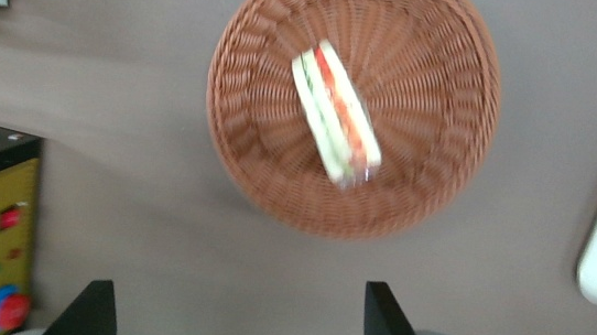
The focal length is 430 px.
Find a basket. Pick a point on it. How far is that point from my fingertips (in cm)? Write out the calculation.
Where the fingertips would meet: pixel (243, 287), depth ≈ 16.3 cm
Basket: pixel (412, 42), depth ≈ 45.2 cm
Forward = object depth − fingertip depth = 45.2 − 16.3 = 28.9 cm
Right of the fingertips ≈ 15.8 cm
Down from the fingertips ≈ -16.6 cm
Distance = √(forward² + right² + down²) = √(28.9² + 15.8² + (-16.6)²) = 36.9 cm
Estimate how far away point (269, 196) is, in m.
0.474
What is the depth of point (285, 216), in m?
0.471
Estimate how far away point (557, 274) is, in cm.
51.2
